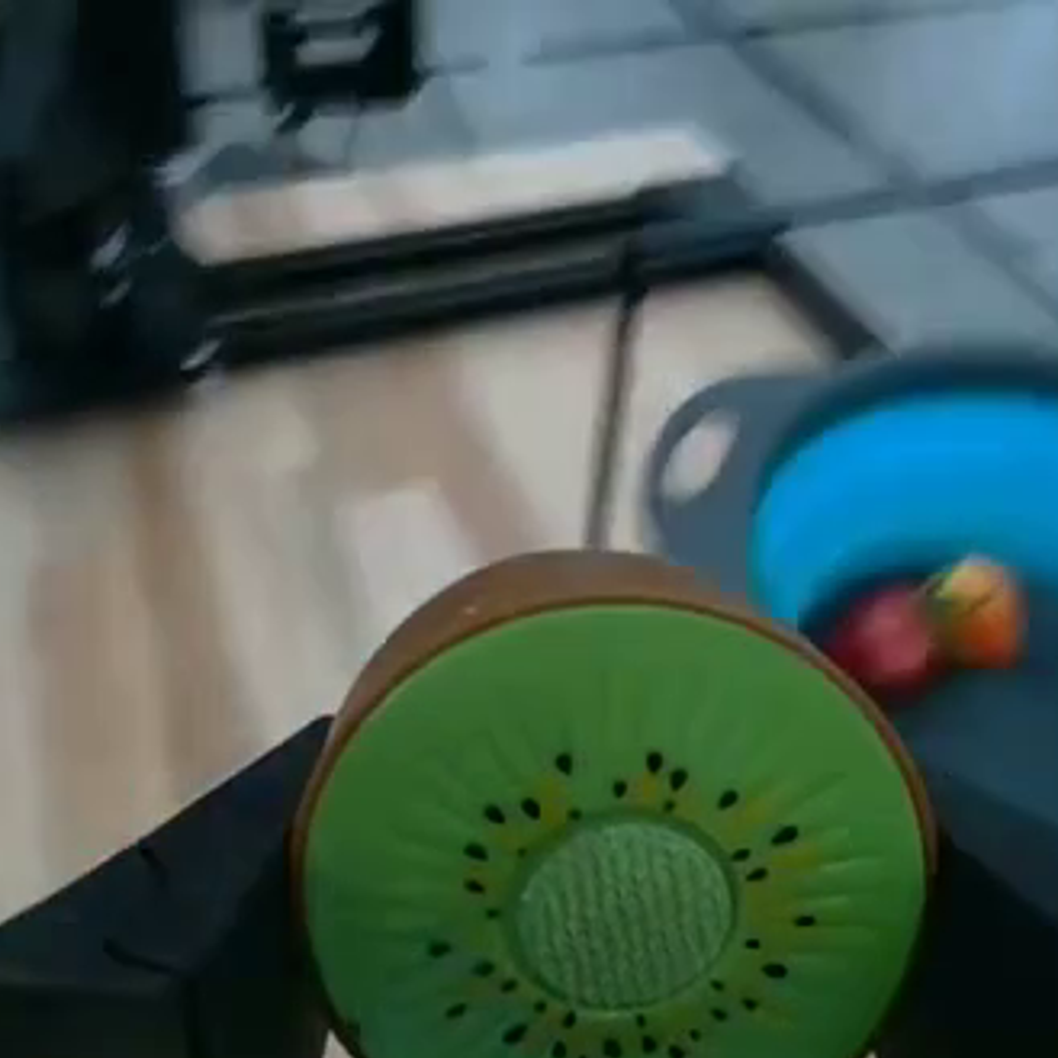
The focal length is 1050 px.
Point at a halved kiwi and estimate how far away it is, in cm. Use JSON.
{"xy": [612, 824], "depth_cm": 7.6}
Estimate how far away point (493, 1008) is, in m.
0.081
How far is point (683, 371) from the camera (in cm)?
53.1
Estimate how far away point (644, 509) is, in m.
0.278
